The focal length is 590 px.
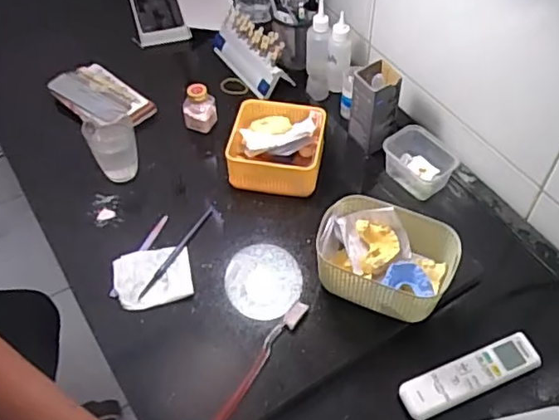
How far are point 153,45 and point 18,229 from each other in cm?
90.8

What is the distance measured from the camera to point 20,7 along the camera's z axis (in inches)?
52.81

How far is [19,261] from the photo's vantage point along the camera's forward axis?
179.4 cm

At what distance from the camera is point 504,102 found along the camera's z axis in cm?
128.9

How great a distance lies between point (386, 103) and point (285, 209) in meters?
0.224

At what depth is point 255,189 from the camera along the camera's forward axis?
88.2 cm

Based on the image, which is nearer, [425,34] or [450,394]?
[450,394]

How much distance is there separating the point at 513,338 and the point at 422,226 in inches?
7.17

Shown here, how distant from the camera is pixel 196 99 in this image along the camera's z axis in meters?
0.928

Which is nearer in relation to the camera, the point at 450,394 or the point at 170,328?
the point at 450,394

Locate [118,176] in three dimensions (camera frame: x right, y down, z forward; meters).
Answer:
(-0.241, -0.050, 0.896)

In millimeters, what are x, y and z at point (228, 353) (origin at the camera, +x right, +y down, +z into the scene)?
(-62, 177, 725)

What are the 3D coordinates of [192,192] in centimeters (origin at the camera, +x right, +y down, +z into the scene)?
(-12.9, -2.5, 88.1)

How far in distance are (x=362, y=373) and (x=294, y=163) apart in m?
0.320

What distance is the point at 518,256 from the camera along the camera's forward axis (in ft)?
2.922

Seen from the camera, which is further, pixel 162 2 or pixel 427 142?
pixel 162 2

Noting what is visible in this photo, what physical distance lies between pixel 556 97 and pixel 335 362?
0.858 metres

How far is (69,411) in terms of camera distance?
40.4 cm

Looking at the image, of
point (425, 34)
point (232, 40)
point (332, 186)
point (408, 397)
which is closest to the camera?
point (408, 397)

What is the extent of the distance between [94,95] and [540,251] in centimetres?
73.3

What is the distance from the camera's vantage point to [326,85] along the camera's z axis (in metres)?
1.039

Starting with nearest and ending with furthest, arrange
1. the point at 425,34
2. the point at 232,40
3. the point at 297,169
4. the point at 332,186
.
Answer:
the point at 297,169 → the point at 332,186 → the point at 232,40 → the point at 425,34

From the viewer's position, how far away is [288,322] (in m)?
0.741
